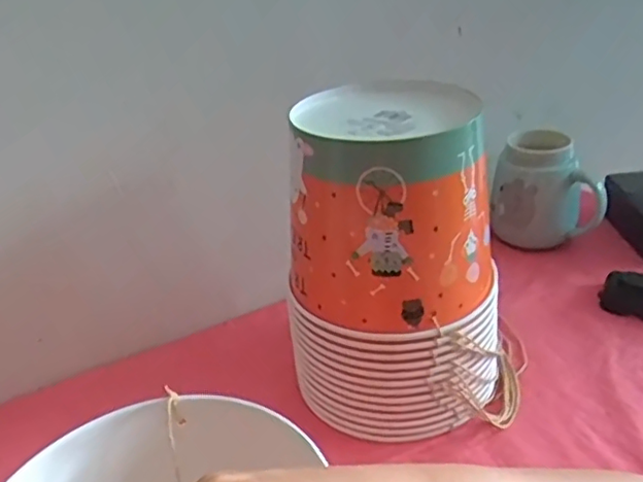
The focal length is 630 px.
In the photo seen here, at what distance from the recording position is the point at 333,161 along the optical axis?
392 mm

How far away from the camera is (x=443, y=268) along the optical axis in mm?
410

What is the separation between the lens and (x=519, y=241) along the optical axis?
695mm

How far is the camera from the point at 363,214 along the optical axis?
39.2 cm

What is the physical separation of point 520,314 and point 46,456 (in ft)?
1.404

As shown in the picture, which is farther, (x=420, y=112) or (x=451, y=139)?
(x=420, y=112)

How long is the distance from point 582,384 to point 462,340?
145 millimetres

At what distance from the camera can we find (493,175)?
2.248ft

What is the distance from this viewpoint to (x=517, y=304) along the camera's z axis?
23.78 inches

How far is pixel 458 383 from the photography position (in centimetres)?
45.0

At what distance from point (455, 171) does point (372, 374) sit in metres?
0.159

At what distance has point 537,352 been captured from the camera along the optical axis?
21.28 inches

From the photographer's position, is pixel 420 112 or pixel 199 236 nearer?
pixel 420 112

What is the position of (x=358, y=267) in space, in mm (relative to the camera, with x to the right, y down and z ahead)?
(24, 17, 408)

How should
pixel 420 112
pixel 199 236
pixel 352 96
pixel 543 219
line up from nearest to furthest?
pixel 420 112 < pixel 352 96 < pixel 199 236 < pixel 543 219

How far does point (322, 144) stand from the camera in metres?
0.393

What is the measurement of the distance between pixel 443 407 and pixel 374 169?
194 millimetres

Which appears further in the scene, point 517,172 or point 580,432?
point 517,172

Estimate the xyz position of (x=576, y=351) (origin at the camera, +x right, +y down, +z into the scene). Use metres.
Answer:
(0.221, 0.096, 0.541)

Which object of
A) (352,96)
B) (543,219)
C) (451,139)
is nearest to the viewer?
(451,139)

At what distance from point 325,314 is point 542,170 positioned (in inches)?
13.21

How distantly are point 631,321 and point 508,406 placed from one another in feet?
0.545

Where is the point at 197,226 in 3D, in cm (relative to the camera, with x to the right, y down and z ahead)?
(-11.7, -1.4, 58.8)
